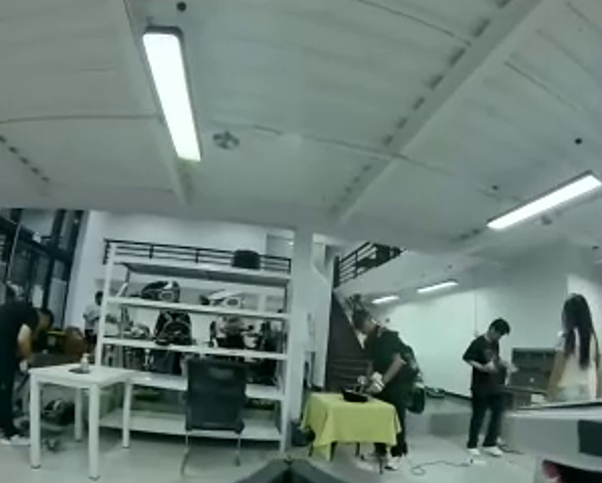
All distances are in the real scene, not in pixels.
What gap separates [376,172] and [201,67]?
171.4 centimetres

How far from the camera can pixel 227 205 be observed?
3871mm

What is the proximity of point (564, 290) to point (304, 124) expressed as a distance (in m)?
4.155

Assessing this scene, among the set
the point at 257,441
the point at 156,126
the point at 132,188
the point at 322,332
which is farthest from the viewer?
the point at 322,332

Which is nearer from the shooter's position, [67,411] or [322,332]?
[67,411]

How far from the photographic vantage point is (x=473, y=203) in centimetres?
336.2

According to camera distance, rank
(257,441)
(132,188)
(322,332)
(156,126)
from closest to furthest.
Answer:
(156,126) → (257,441) → (132,188) → (322,332)

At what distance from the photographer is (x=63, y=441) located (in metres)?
1.917

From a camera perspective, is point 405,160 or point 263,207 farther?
point 263,207

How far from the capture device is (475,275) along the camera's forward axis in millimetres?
5176

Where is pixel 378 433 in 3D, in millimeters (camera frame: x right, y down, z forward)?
(685, 1601, 2204)

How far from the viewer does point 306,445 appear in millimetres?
2852

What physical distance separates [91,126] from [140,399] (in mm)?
3011

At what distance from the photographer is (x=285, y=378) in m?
2.997

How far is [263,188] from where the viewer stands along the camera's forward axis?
3622 millimetres

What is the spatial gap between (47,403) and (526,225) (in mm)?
6233

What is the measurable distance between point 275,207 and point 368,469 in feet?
10.502

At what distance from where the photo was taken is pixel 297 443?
2843mm

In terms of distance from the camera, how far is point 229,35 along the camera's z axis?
1.766 meters

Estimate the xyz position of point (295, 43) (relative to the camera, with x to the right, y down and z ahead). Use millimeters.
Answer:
(-25, -1236, 1821)

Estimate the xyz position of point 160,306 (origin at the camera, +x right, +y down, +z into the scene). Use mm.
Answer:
(-1392, 598, 2797)

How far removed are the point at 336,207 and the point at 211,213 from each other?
157.2 centimetres
